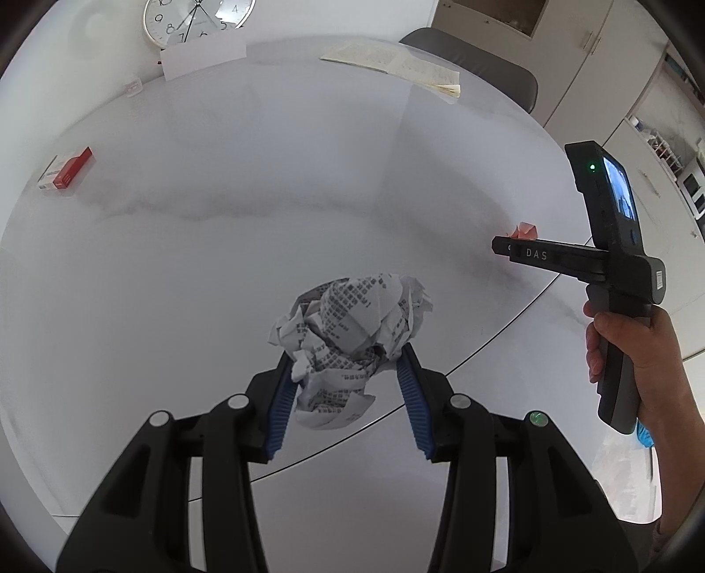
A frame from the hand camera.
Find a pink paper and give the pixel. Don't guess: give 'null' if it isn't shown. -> (524, 229)
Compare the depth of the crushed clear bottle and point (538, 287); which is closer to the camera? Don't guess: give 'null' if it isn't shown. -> null
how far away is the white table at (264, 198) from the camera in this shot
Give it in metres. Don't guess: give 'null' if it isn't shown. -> 0.249
